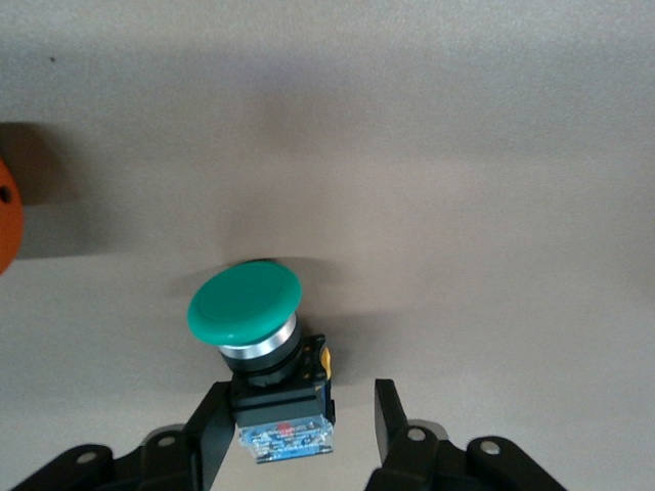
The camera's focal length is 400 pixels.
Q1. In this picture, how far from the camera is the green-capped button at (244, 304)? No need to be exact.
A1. Around 13 cm

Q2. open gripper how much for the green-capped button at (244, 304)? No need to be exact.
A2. Around 4 cm

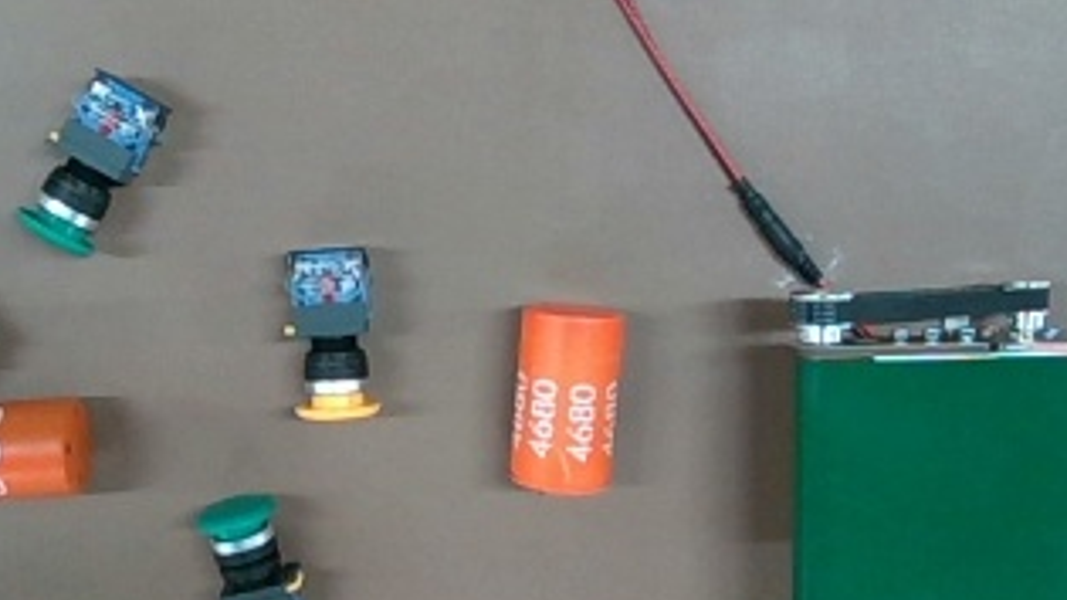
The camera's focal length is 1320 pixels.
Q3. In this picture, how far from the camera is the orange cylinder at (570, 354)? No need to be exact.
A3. Around 58 cm

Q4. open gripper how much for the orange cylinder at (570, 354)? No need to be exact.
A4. Around 5 cm

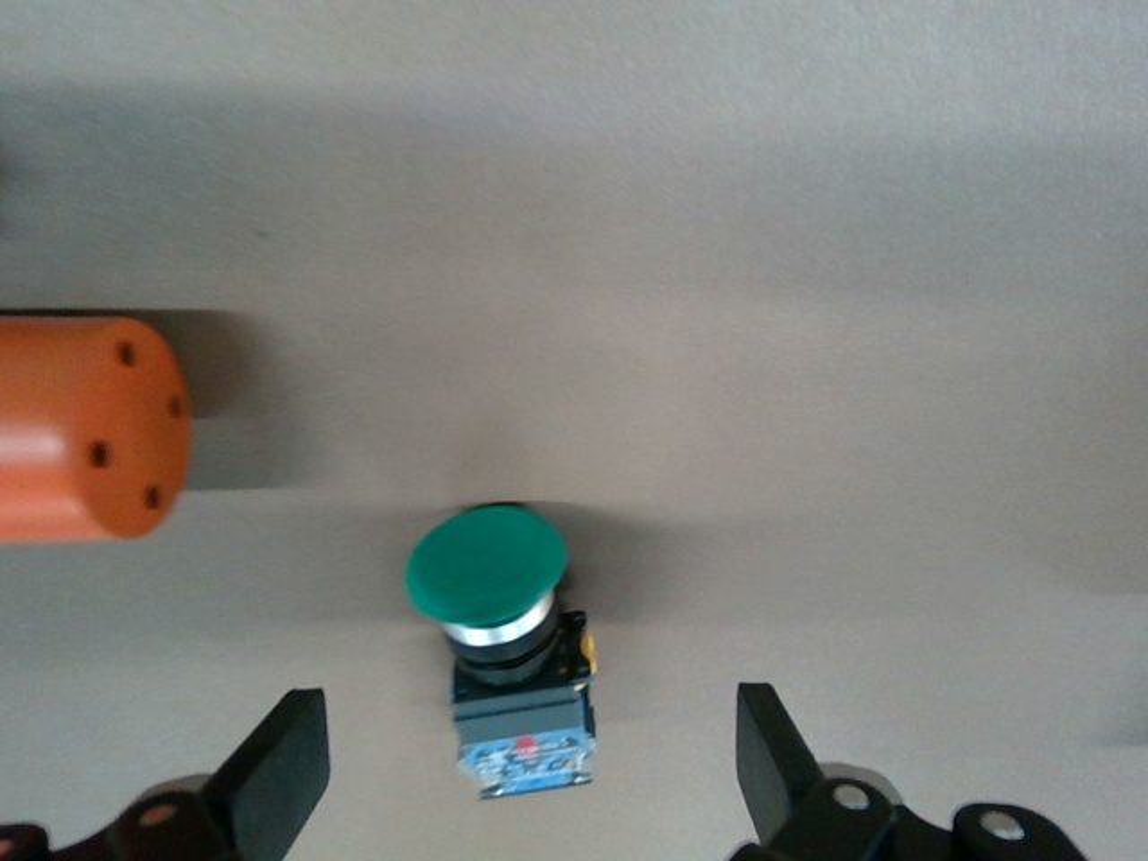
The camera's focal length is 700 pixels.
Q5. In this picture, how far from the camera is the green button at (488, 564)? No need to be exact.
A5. Around 16 cm

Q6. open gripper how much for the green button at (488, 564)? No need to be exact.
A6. Around 4 cm

